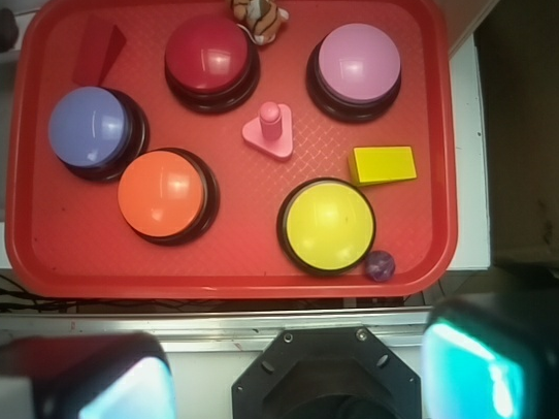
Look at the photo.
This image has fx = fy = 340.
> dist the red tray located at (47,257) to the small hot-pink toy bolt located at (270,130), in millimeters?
approx 232 mm
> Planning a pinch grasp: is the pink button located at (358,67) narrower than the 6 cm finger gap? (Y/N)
N
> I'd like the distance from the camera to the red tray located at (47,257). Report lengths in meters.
Roughly 0.296 m.
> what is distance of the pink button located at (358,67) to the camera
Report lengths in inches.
Close to 11.0 in.
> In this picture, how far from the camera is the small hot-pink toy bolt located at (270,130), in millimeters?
Maybe 269 mm.
